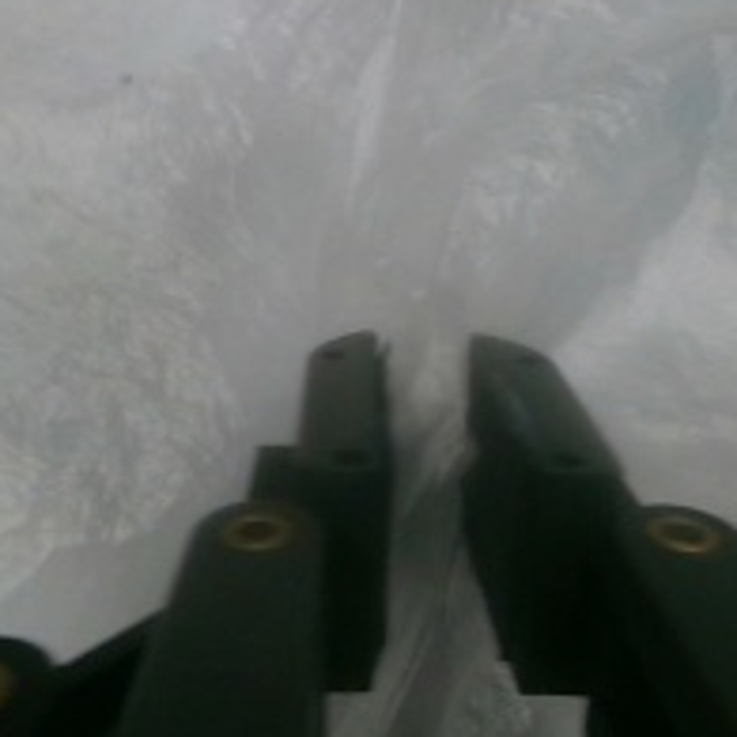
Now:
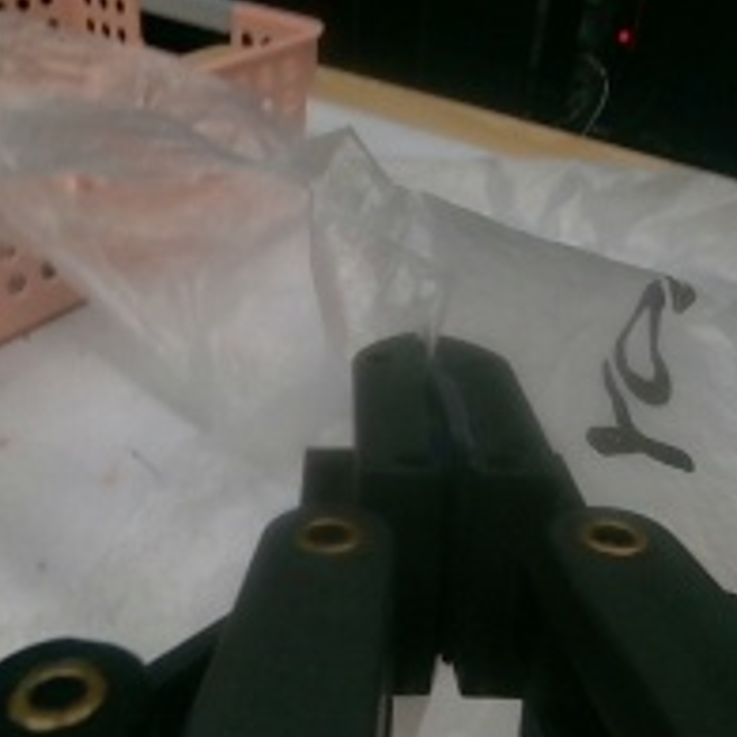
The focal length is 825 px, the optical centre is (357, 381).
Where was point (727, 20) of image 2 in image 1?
out of view
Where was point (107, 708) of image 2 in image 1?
on the gripper
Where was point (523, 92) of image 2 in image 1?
out of view
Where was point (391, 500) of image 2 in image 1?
on the gripper
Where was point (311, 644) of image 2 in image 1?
on the gripper
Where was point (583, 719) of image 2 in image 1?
on the gripper
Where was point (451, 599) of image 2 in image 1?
on the gripper
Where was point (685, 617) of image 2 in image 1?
on the gripper
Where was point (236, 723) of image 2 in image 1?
on the gripper
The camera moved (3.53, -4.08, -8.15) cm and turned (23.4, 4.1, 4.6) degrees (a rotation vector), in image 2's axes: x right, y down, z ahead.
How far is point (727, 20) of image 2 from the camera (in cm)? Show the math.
Match in image 1: out of view, so can't triangulate
Estimated depth ≈ 165.8 cm
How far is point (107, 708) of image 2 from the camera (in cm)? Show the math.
Match in image 1: it moves with the camera, so can't triangulate
Estimated depth ≈ 5.5 cm
